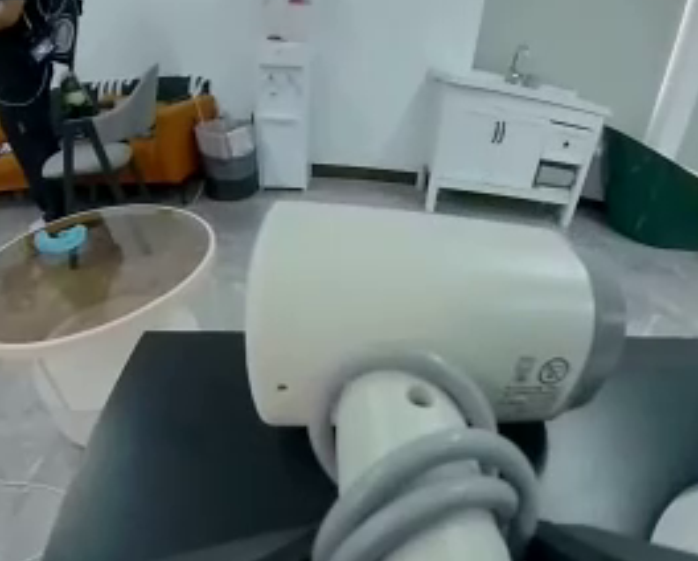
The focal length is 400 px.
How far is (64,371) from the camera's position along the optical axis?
2.108 ft

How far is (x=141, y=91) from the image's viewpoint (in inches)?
57.34

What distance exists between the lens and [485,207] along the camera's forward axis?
2.33 metres

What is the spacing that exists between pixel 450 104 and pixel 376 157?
2.240ft

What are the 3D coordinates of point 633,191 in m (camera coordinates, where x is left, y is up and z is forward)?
(-1.711, 0.604, 2.062)

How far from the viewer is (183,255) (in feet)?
3.53

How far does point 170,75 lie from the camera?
2.28 meters

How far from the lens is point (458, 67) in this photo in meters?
2.24

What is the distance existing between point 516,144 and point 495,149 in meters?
0.12

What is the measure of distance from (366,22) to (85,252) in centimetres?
197.5

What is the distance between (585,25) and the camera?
2083 millimetres

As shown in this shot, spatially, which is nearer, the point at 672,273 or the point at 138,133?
the point at 138,133

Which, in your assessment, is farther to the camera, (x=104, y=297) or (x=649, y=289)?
(x=649, y=289)

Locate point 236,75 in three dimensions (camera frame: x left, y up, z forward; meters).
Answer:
(0.684, 1.210, 2.294)

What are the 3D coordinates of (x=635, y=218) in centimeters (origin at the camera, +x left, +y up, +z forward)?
(-177.5, 44.9, 211.1)

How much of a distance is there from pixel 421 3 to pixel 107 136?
5.795ft

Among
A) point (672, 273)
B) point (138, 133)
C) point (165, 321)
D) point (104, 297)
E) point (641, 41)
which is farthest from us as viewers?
point (641, 41)

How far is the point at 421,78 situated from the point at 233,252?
1522mm

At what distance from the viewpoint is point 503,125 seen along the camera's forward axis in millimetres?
2000

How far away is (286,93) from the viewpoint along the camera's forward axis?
2.09 metres

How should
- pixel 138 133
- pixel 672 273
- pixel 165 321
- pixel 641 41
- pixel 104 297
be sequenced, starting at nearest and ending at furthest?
pixel 165 321, pixel 104 297, pixel 138 133, pixel 672 273, pixel 641 41

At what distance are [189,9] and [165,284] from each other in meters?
1.86

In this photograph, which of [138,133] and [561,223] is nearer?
[138,133]
